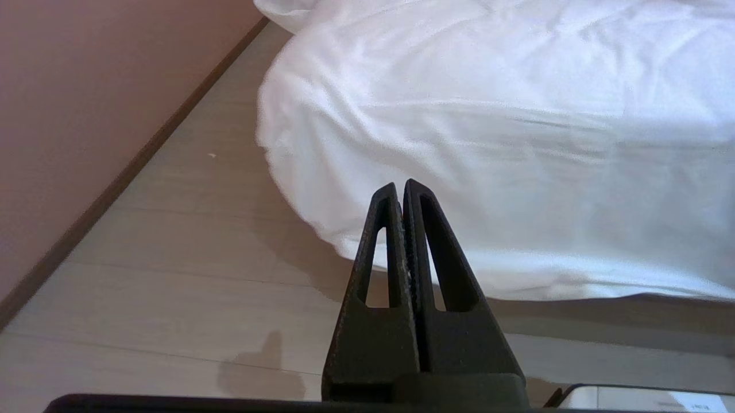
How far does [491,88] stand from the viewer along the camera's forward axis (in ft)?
1.30

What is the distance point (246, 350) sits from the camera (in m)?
0.78

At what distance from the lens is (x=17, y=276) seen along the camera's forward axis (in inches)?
33.89

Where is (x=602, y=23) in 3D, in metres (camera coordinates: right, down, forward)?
(0.284, -0.229, 0.449)

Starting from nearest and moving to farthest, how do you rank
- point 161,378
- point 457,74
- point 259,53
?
point 457,74 → point 161,378 → point 259,53

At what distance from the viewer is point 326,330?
80.0cm

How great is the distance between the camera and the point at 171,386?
29.22 inches

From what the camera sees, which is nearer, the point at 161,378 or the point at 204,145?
the point at 161,378

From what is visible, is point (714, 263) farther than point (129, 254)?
No

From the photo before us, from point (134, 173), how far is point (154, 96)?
276 mm

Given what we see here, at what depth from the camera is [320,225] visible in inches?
21.93

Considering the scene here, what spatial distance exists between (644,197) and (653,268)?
12.4cm

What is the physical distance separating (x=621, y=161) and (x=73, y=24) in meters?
1.23

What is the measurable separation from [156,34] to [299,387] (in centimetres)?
119.6

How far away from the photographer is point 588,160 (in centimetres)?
39.7

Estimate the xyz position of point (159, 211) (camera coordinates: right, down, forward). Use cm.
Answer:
(-59.3, -0.3, 106.3)

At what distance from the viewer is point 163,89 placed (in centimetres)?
127.5
